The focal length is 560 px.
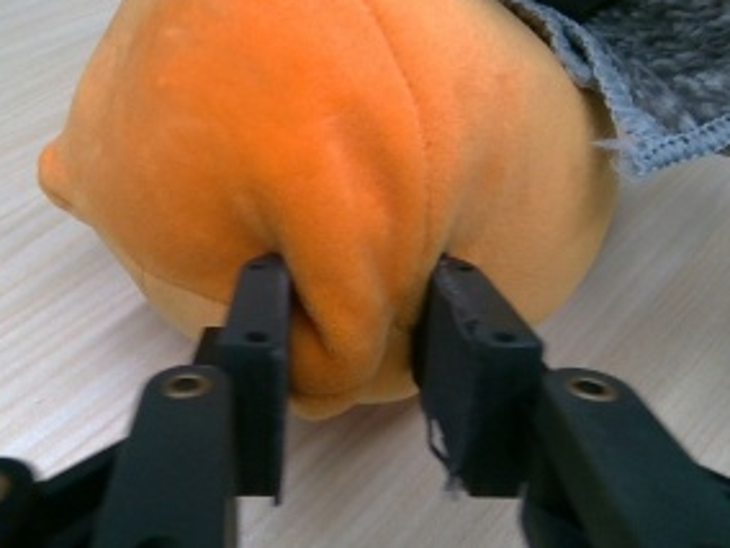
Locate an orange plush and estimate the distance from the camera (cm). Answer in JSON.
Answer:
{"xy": [330, 158], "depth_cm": 8.5}

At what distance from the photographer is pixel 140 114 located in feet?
0.305

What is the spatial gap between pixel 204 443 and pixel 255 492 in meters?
0.025

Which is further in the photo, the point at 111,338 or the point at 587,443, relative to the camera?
the point at 111,338

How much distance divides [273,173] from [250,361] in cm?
3.0

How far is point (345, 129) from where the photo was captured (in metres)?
0.085

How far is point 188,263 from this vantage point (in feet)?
0.333

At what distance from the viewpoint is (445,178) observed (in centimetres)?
9.0

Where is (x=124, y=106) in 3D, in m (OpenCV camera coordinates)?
(-0.043, -0.030, 0.096)

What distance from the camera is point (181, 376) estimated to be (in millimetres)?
70

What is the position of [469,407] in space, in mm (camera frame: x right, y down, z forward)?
(14, 18, 78)

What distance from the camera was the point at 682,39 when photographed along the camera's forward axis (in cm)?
11.5

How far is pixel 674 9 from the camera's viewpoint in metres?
0.115

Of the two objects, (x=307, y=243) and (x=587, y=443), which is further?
(x=307, y=243)

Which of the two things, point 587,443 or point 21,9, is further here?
point 21,9

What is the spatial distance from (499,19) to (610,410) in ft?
0.273

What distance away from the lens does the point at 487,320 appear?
0.081 m

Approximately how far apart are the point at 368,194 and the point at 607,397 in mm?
43
